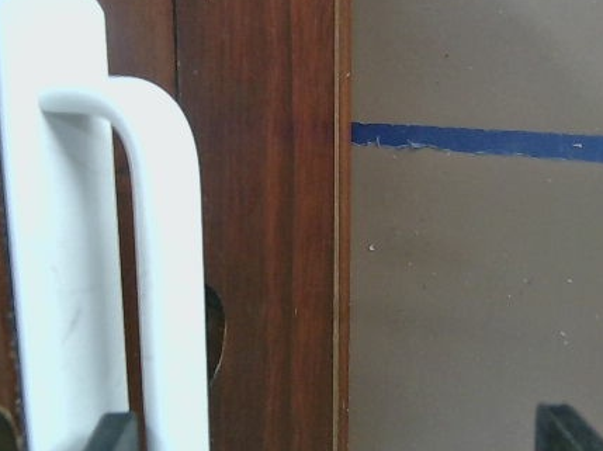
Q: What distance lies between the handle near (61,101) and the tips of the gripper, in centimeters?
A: 9.8 cm
